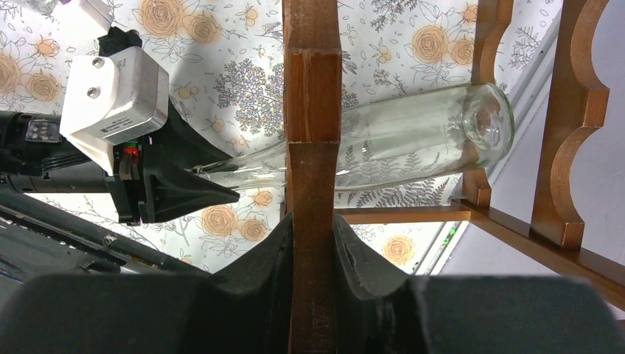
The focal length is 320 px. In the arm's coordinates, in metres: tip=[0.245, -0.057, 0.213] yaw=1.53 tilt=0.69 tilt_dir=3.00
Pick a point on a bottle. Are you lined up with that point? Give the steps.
Bottle: at (437, 133)
Going straight down, the gripper lands at: (313, 219)
Offset right in the image ≈ 0.135 m
Offset up in the image ≈ 0.033 m
Image right, in the arm's axes = (cos(yaw), sin(yaw)) = (cos(1.53), sin(1.53)) = (0.041, 0.999)
Image up, in the arm's axes = (-sin(yaw), cos(yaw)) = (-0.999, 0.041)
Move = offset right × image right + offset up × image up = 0.135 × (0.041, 0.999) + 0.033 × (-0.999, 0.041) = (-0.027, 0.136) m
Goal = tip + move = (0.245, -0.057) + (-0.027, 0.136) = (0.218, 0.079) m
Length of the move = √((-0.027)² + 0.136²) = 0.139 m
Lined up (within 0.02 m)? 0.139 ≥ 0.02, so no
